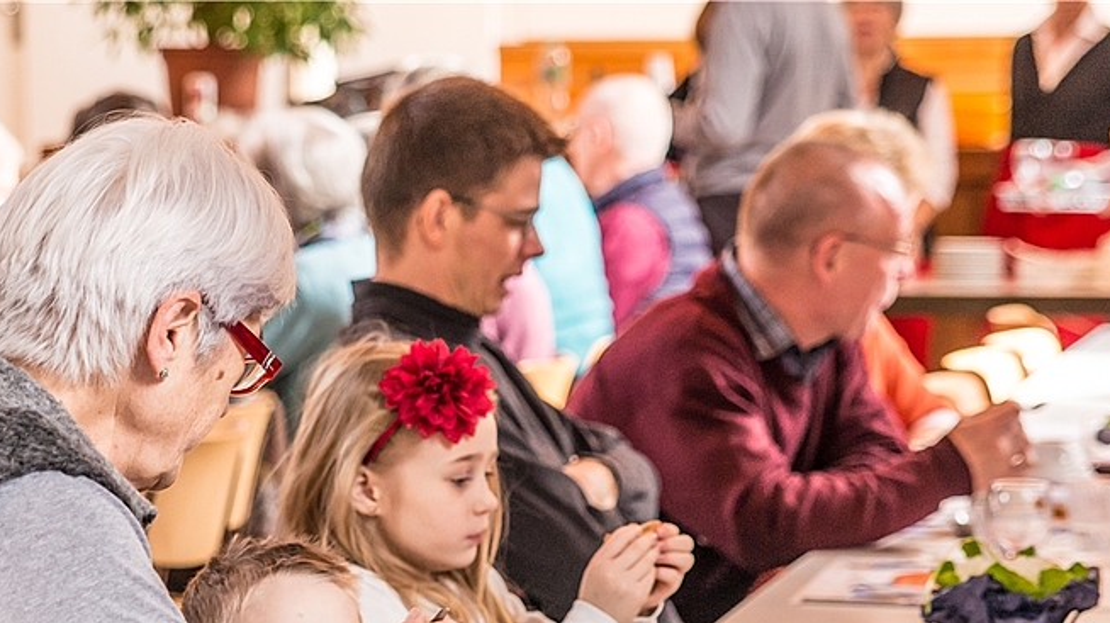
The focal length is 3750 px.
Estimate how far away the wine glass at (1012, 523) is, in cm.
535.3
